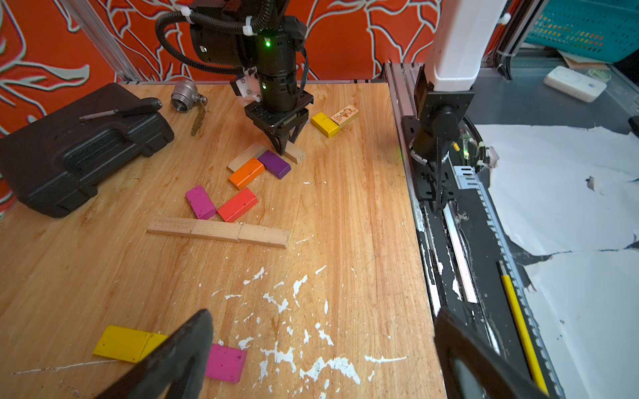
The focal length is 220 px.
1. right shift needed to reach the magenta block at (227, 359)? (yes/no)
no
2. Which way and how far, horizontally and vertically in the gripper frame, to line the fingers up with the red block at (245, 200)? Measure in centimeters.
In the end effector's frame, pointing the fingers straight at the red block at (245, 200) calls for a shift of 13 centimeters to the left and 9 centimeters down.
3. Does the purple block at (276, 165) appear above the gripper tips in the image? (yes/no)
Yes.
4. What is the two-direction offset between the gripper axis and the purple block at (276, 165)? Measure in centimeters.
It's 9 centimeters to the left and 6 centimeters down.
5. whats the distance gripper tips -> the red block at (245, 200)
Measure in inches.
About 12 inches from the red block at (245, 200).
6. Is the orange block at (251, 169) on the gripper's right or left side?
The orange block at (251, 169)? left.
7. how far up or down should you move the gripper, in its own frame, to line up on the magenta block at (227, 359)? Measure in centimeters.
You'd move 19 centimeters down.
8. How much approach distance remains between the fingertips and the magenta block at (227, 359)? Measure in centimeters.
The magenta block at (227, 359): 9 centimeters.
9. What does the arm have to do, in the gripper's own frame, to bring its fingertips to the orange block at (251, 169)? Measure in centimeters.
Using the gripper's own axes, the move from the fingertips to the orange block at (251, 169) is 13 centimeters to the left, 6 centimeters down and 33 centimeters forward.
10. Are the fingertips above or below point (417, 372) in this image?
In the image, the fingertips are above point (417, 372).
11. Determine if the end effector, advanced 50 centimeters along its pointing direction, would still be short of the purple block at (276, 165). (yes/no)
no
